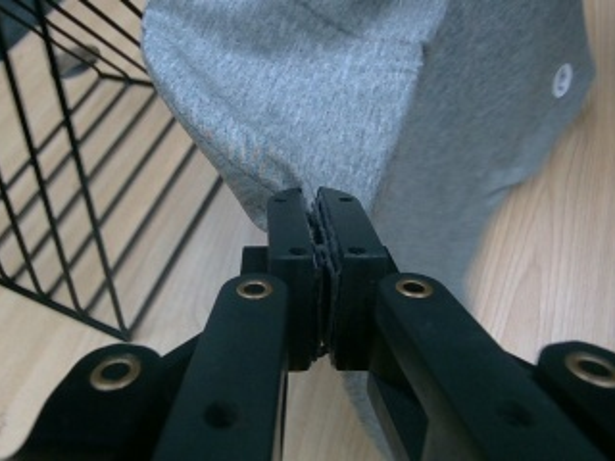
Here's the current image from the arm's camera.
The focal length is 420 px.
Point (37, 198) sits 286 millimetres from the camera.
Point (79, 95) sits 345 millimetres from the camera.
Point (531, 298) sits 219 millimetres from the camera.
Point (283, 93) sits 140 millimetres from the camera.
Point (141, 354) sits 61 millimetres from the camera.
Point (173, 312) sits 233 millimetres from the camera.
